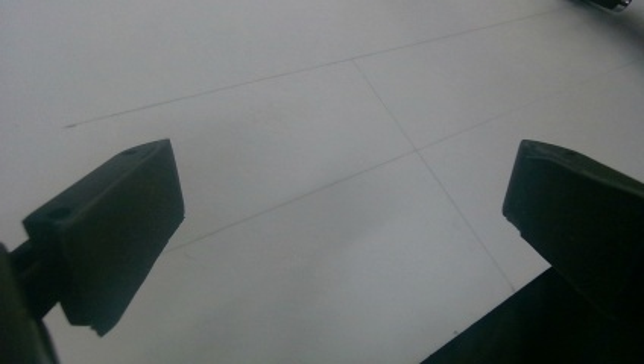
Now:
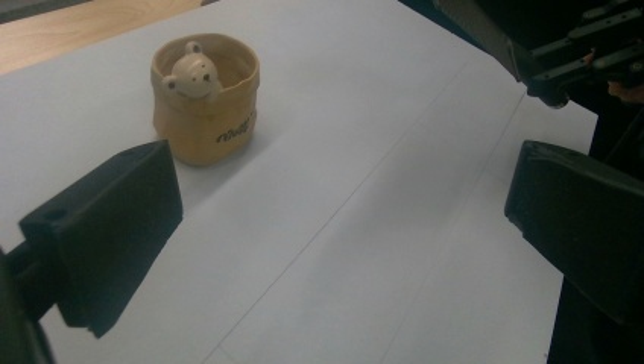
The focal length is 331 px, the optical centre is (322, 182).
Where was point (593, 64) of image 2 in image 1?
out of view
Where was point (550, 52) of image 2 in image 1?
out of view
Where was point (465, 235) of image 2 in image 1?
[587, 96]
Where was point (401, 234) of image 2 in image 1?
[523, 68]
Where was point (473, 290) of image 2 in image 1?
[578, 130]
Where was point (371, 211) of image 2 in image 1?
[500, 43]
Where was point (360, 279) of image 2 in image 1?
[475, 76]
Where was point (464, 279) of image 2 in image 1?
[572, 120]
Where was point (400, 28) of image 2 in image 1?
out of view
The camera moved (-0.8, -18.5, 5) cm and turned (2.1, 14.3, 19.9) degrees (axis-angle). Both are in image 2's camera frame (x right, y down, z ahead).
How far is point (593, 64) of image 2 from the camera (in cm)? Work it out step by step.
Same point in image 1: out of view, so can't triangulate
Depth by eye ≈ 26.1 cm
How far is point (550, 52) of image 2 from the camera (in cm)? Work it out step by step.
Same point in image 1: out of view, so can't triangulate
Depth by eye ≈ 28.5 cm
